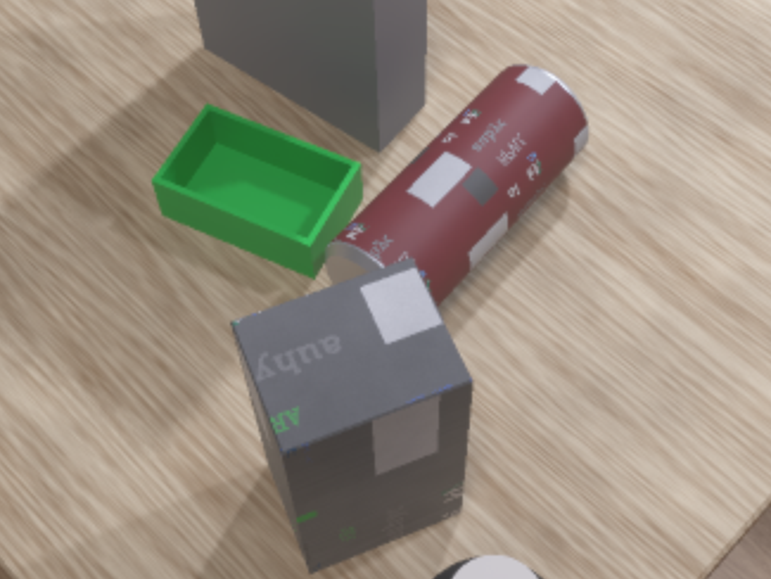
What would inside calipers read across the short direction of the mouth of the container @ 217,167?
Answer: 1.7 in
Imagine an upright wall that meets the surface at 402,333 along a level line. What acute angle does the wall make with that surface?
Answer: 90 degrees
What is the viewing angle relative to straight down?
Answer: 30 degrees
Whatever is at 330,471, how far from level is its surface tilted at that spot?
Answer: 90 degrees
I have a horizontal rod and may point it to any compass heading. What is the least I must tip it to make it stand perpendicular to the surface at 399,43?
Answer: 0 degrees
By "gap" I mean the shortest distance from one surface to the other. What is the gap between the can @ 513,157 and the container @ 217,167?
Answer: 0.3 in
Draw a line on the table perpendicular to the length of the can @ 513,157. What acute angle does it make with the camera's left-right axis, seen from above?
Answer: 42 degrees
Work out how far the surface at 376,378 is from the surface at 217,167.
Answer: 8.9 in
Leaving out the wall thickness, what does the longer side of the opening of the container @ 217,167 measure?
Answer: 3.0 in
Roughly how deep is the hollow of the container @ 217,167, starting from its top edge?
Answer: 1.0 in
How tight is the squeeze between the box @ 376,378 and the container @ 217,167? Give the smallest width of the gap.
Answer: 3.0 in
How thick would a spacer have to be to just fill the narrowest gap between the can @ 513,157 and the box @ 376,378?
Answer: 1.0 in
